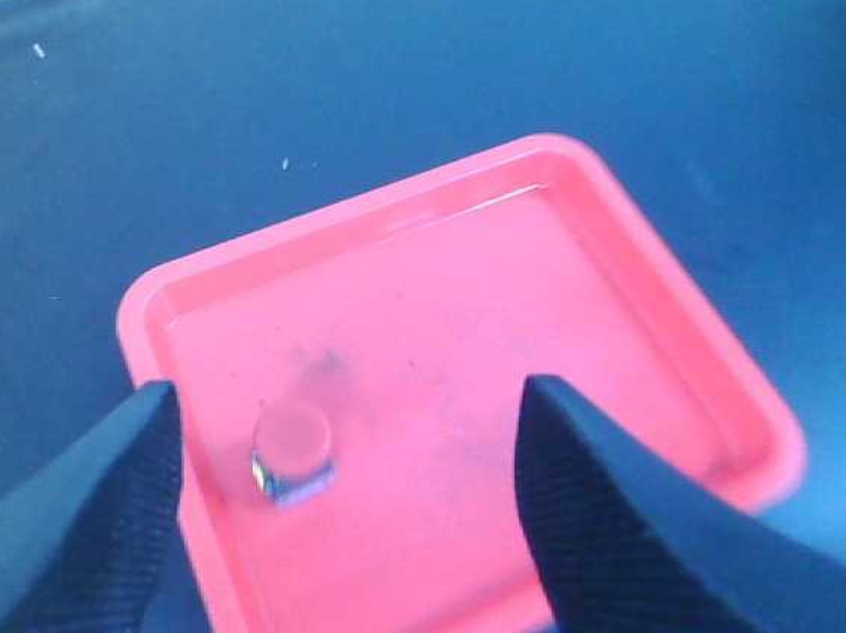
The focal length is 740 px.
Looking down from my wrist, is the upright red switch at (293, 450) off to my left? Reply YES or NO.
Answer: YES
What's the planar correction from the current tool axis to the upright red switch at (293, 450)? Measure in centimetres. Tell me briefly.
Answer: Shift 2.7 cm to the left and 14.7 cm down.
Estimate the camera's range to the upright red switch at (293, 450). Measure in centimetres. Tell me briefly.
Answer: It's 34.9 cm away.
